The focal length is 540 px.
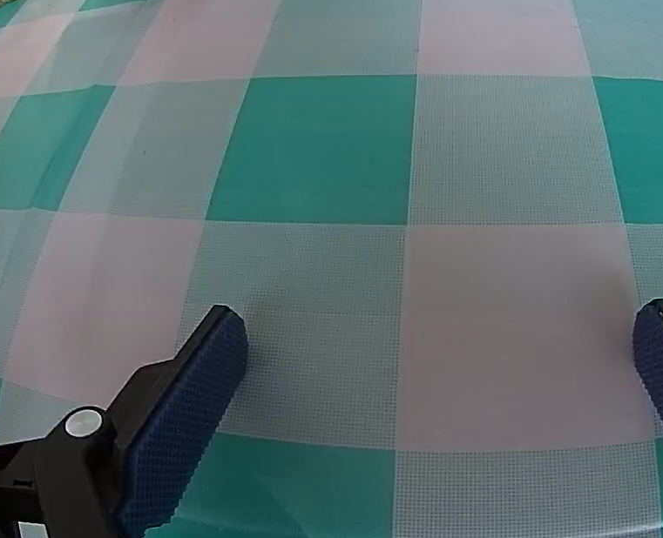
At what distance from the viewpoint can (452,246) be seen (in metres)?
0.132

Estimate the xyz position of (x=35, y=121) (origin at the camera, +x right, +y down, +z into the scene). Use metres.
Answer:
(-0.123, -0.052, 0.188)

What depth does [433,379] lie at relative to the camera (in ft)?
0.387

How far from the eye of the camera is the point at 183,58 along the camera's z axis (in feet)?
0.611

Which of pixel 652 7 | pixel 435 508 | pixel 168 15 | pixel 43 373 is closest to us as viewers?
pixel 435 508

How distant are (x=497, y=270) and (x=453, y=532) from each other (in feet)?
0.208

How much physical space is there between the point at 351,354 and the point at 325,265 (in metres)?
0.025

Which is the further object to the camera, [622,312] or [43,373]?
[43,373]

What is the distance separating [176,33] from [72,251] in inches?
3.88

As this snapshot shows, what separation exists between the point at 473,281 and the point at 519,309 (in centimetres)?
1.3

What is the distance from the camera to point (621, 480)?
0.098m

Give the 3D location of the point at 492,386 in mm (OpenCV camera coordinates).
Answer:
(35, 27, 114)

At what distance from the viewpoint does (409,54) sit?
0.166 meters

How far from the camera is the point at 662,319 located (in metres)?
0.092

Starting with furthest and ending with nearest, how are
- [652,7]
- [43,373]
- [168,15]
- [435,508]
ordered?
[168,15], [652,7], [43,373], [435,508]

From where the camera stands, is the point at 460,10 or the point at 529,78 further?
the point at 460,10

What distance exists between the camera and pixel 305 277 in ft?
0.445

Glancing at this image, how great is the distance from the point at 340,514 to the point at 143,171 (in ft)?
0.379

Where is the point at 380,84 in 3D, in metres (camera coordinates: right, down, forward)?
(0.015, -0.058, 0.162)

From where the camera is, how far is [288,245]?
0.461 ft

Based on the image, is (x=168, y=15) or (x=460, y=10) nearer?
(x=460, y=10)

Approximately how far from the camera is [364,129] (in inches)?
6.07

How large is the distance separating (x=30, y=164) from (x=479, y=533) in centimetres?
18.5
